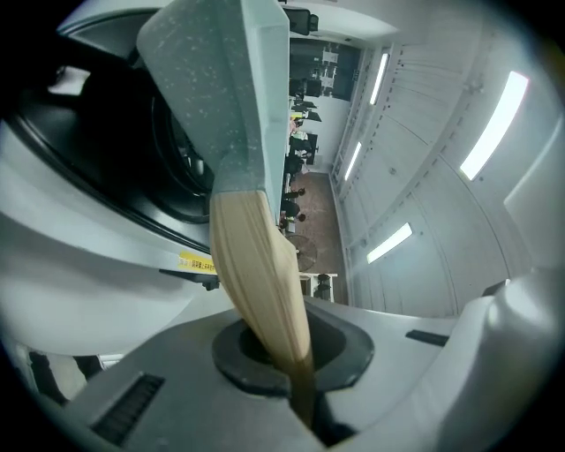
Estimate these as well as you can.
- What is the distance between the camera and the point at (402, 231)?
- around 1.552 m
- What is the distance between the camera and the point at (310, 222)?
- around 4.086 m
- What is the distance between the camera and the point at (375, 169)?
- around 2.713 m
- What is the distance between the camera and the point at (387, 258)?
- around 2.196 m
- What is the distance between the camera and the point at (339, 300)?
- around 2.957 m
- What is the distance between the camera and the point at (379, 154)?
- around 2.506 m
